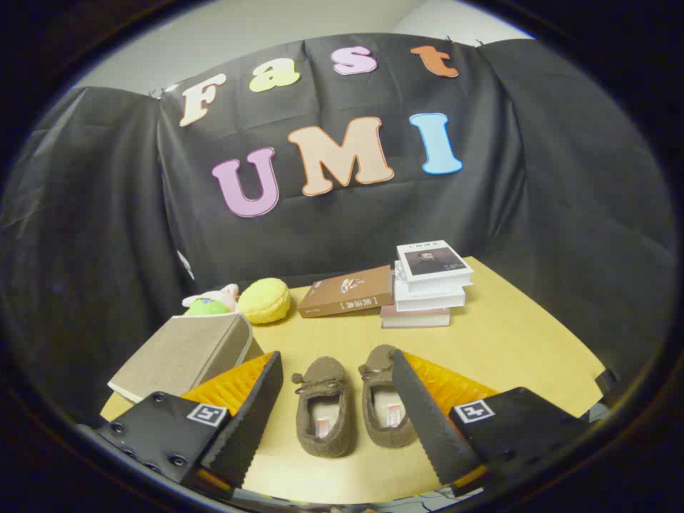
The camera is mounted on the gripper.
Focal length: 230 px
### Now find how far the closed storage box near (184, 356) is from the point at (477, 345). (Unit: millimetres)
Straight line: 559 mm.

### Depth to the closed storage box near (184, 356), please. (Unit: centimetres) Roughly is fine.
Roughly 28 cm from the viewpoint.

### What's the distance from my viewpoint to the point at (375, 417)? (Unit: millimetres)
250 mm from the camera.

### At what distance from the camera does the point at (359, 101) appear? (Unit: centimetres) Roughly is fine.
It's roughly 78 cm from the lens.

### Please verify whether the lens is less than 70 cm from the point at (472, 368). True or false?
True.

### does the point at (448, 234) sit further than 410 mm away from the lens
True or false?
True.

